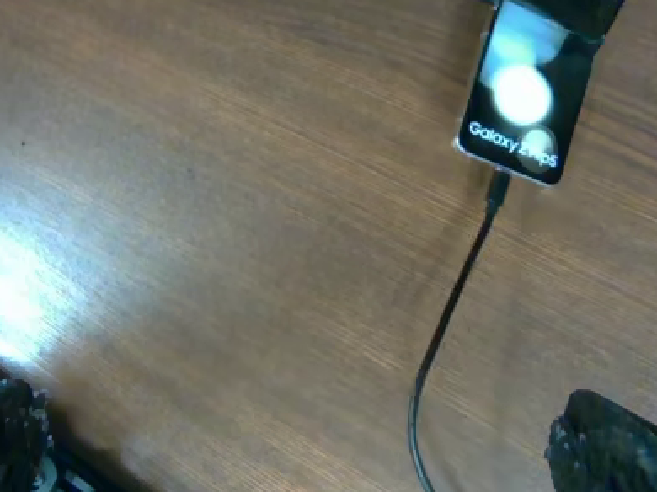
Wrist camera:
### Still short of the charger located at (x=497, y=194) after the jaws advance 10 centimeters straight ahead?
yes

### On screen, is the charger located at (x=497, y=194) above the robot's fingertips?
yes

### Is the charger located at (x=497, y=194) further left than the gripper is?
no

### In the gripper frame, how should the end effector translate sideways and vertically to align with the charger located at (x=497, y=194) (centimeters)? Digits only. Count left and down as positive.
[-11.4, 5.5]

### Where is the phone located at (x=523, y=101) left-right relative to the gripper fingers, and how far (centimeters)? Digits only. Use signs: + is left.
-12.7

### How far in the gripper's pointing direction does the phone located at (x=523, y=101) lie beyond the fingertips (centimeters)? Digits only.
24.8

